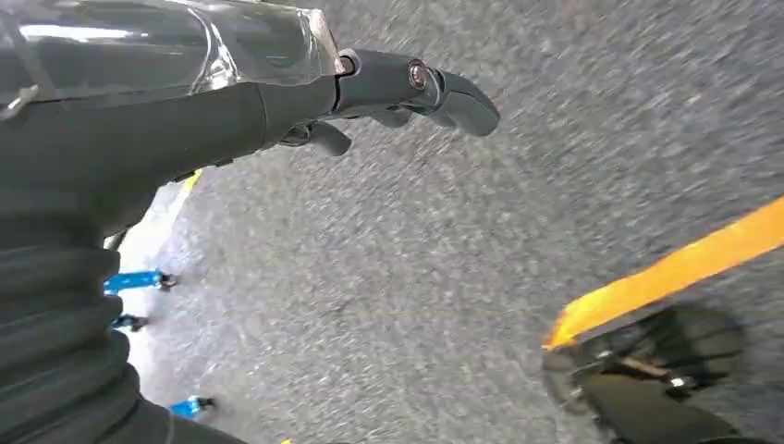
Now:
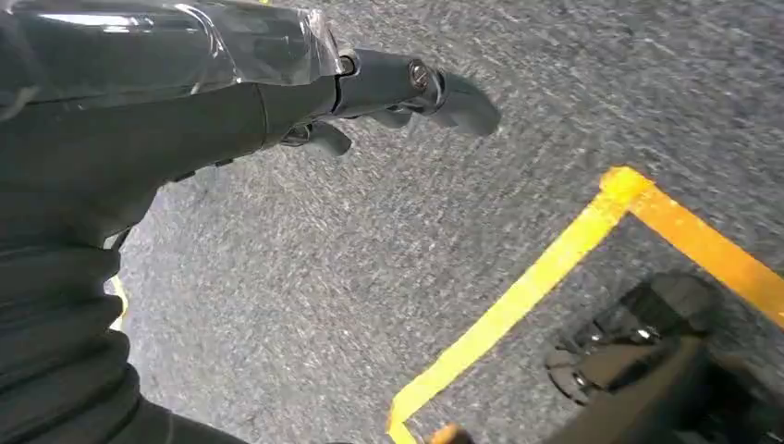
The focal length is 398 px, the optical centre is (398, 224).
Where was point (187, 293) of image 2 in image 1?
[219, 237]
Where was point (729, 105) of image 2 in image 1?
out of view
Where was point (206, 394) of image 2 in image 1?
[227, 340]
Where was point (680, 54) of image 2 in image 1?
out of view
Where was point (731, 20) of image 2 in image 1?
out of view
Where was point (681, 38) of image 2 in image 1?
out of view
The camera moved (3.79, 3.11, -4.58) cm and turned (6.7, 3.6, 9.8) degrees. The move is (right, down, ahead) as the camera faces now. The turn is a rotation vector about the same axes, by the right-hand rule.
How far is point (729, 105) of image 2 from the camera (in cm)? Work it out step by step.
In image 1: out of view, so can't triangulate
Depth ≈ 36.3 cm
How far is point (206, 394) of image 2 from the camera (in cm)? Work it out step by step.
In image 1: (227, 340)
Lens distortion: small
Without the rotation = (227, 340) rotated by (-6.7, -3.6, -9.8) degrees = (216, 429)
Parallax in y = 429 - 394 = 35 px
Pixels from centre = 429 - 224 = 205 px
Depth = (focal length * move down - pixels from centre * move ahead) / parallax = (398 * 3.11 - 205 * (-4.58)) / 35 = (1237.78 - (-938.9)) / 35 = 2176.68 / 35 = 62.2 cm
